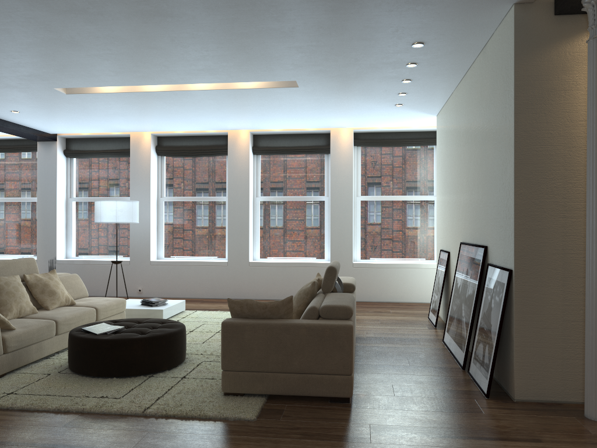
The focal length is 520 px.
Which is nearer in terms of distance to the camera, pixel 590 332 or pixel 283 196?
pixel 590 332

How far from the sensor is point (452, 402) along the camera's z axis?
3.86 m

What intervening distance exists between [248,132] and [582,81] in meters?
6.21

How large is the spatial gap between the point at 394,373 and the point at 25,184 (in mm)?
8590

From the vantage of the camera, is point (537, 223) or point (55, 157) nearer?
point (537, 223)

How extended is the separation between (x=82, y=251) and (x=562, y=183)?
8694 millimetres

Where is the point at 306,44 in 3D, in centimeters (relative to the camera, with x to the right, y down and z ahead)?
(8, -166, 478)

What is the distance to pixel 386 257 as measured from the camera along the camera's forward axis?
9.27 metres

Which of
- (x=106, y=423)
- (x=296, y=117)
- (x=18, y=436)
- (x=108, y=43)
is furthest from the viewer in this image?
(x=296, y=117)

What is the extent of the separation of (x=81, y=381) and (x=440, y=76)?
4754 mm

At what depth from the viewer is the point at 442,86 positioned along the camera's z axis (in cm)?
622

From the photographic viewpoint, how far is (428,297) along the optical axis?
8.85 meters

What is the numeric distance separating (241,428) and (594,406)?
2.38 metres

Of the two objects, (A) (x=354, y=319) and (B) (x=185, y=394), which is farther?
(A) (x=354, y=319)

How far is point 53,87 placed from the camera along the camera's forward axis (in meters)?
6.29

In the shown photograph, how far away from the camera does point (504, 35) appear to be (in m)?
4.16

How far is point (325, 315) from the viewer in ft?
13.2

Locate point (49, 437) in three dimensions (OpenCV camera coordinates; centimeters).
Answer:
(-154, 132, 320)

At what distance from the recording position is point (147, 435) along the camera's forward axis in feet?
10.6

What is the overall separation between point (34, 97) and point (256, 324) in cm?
490

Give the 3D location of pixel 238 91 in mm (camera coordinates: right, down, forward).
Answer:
(-747, -1657, 6460)

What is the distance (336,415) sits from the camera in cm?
360

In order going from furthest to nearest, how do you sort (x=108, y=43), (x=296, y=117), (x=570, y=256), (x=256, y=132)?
(x=256, y=132) > (x=296, y=117) > (x=108, y=43) > (x=570, y=256)
